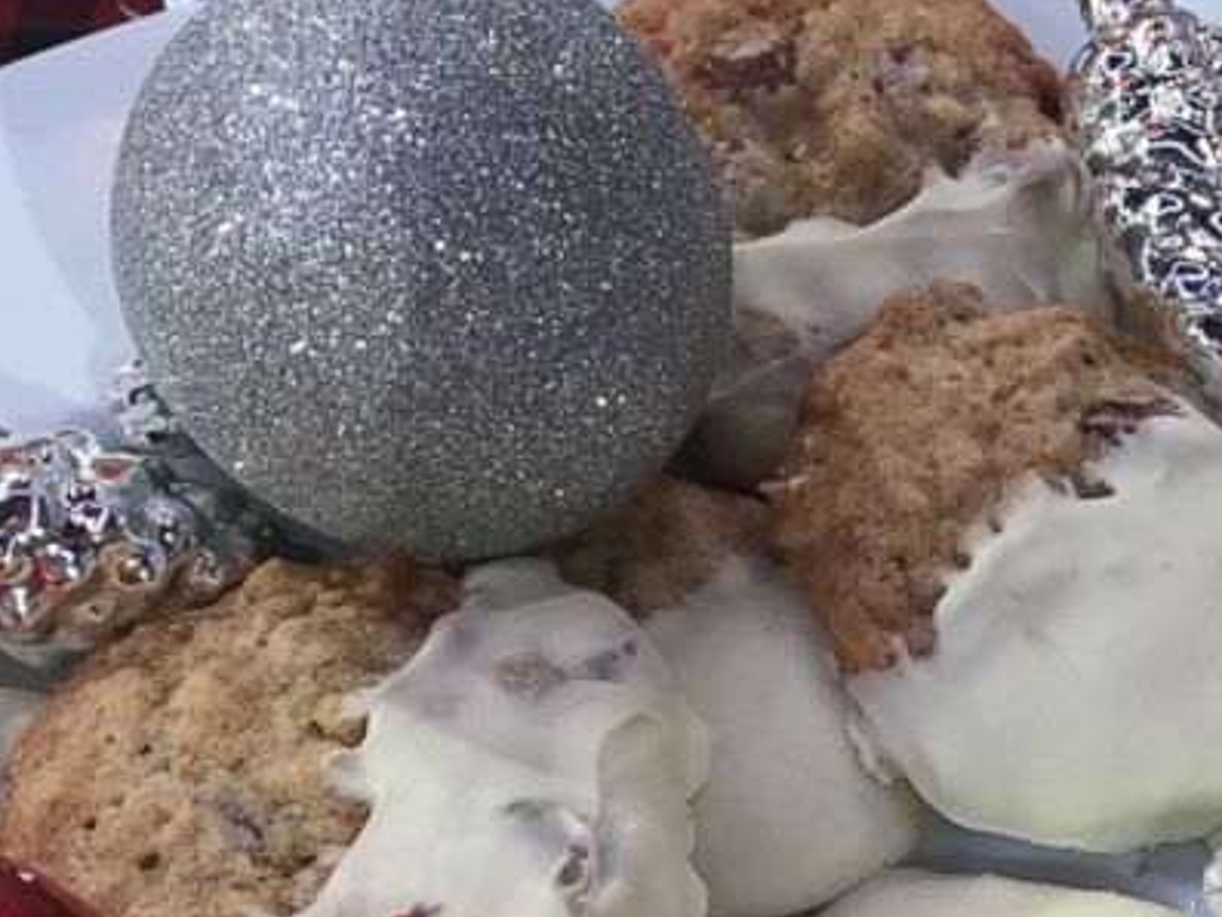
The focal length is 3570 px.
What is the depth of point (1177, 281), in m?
0.36
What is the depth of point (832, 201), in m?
0.37
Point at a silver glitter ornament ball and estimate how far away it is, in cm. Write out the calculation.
Pixel: (420, 247)
Edges: (210, 1), (629, 487)
Size in the image = √((629 - 210)² + (487 - 1)²) = 642 px
True size ≈ 5.7 cm
Distance = focal length · true size / size in the image = 3570 · 5.7 / 642 = 31.7 cm
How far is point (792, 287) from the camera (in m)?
0.36
